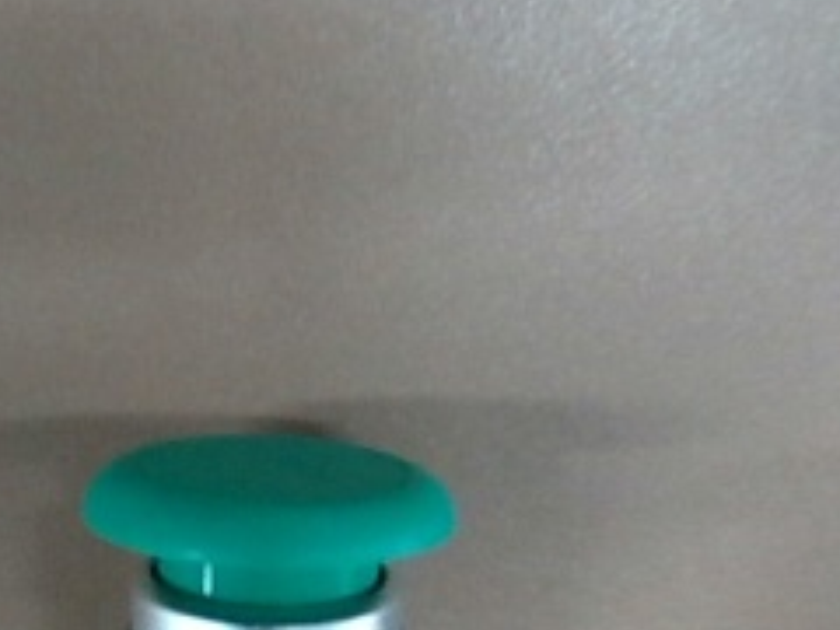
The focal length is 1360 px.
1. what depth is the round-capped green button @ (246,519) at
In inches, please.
around 5.2 inches
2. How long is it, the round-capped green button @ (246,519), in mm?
around 37 millimetres
